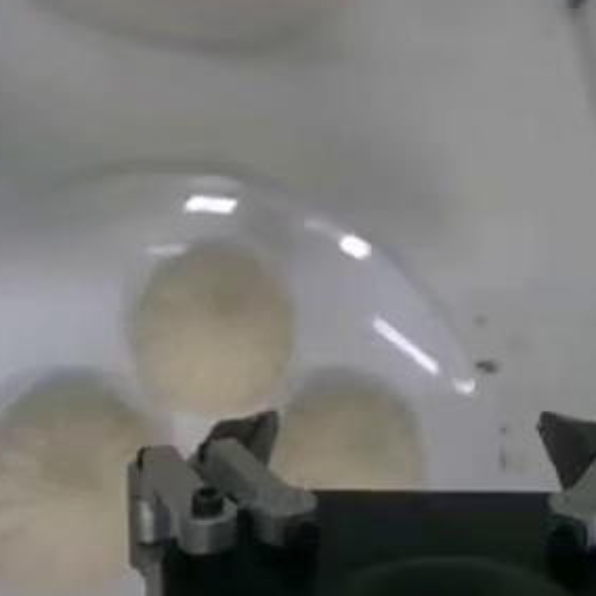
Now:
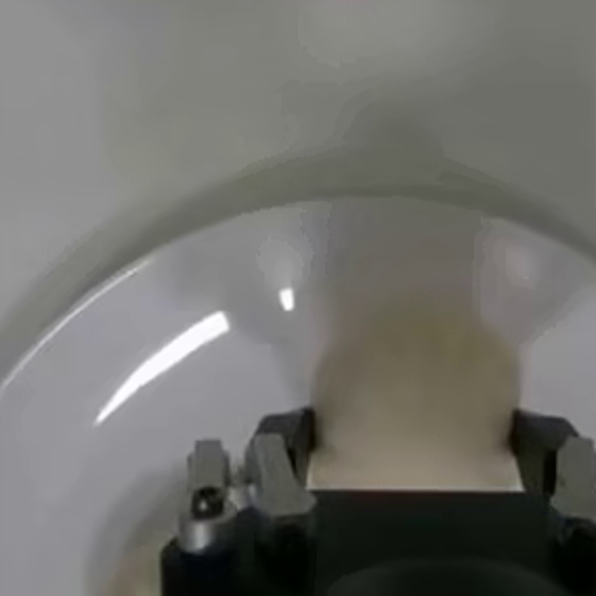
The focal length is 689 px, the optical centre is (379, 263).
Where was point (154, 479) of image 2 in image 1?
[68, 333]
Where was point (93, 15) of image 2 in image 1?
[56, 8]
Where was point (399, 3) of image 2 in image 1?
[277, 36]
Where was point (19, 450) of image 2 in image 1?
out of view
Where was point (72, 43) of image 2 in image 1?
[38, 23]
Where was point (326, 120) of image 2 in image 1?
[222, 101]
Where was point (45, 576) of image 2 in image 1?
out of view
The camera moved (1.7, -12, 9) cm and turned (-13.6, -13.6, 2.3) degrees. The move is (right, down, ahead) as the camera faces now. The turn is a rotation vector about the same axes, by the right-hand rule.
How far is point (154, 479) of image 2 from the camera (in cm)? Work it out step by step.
Match in image 1: (68, 333)
Lens distortion: small
With the camera's turn undone = (68, 333) rotated by (13.6, 13.6, -2.3) degrees = (249, 177)
Disparity in y = 177 - 479 = -302 px
Pixels from centre = 177 - 263 = -86 px
Depth = (focal length · move down - pixels from centre · move ahead) / disparity = (689 · (-12) - (-86) · 9) / (-302) = (-8268 - (-774)) / (-302) = -7494 / (-302) = 24.8 cm
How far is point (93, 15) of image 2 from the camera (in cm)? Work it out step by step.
Match in image 1: (56, 8)
Lens distortion: small
With the camera's turn undone = (56, 8) rotated by (13.6, 13.6, -2.3) degrees = (200, -157)
Disparity in y = -157 - 15 = -172 px
Pixels from centre = -157 - 263 = -420 px
Depth = (focal length · move down - pixels from centre · move ahead) / disparity = (689 · (-12) - (-420) · 9) / (-172) = (-8268 - (-3780)) / (-172) = -4488 / (-172) = 26.1 cm
